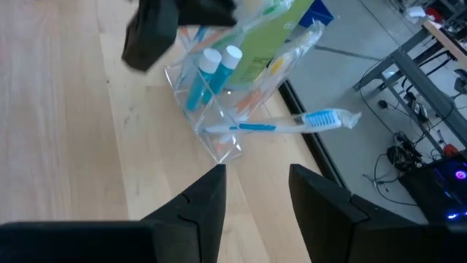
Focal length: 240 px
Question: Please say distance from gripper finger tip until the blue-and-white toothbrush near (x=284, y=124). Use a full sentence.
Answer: The blue-and-white toothbrush near (x=284, y=124) is located 5.2 inches from the end effector's fingertips.

